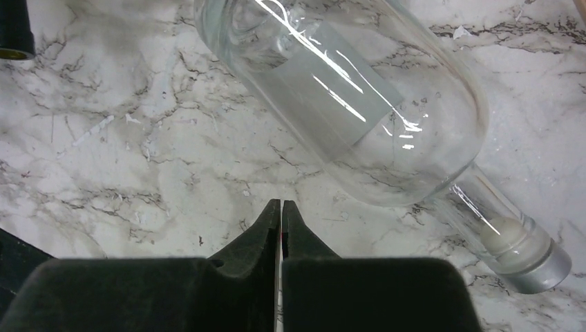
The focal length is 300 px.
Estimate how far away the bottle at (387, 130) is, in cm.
20.4
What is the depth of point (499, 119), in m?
0.197
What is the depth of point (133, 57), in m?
0.267
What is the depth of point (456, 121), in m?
0.200
